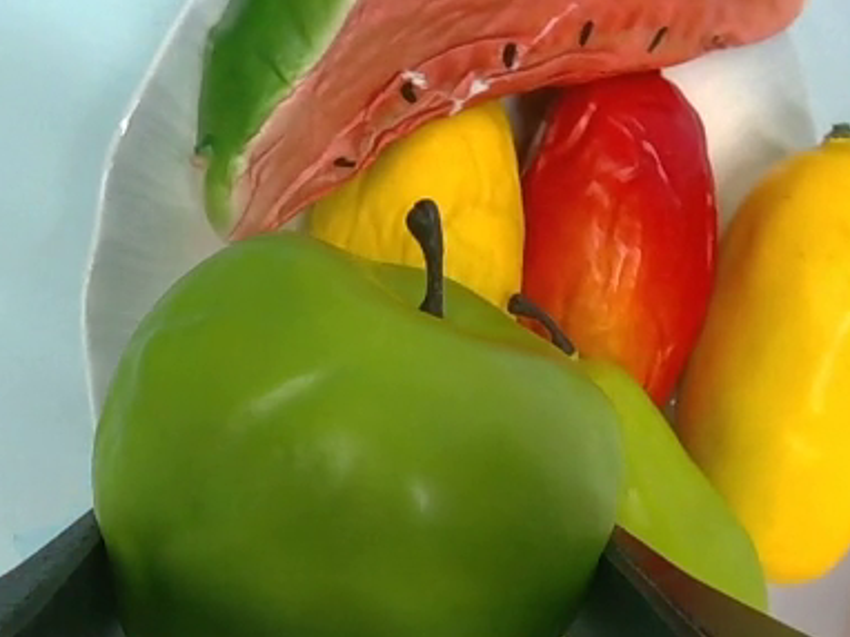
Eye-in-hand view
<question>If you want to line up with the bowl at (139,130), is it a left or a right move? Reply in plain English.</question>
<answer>Left for the bowl at (139,130).</answer>
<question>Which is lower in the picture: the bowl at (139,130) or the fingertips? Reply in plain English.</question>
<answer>The fingertips are lower in the picture.</answer>
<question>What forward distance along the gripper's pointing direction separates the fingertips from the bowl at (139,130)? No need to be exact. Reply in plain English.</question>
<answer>7 cm or so.</answer>
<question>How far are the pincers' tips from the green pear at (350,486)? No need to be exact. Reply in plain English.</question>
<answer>Roughly 5 cm.</answer>
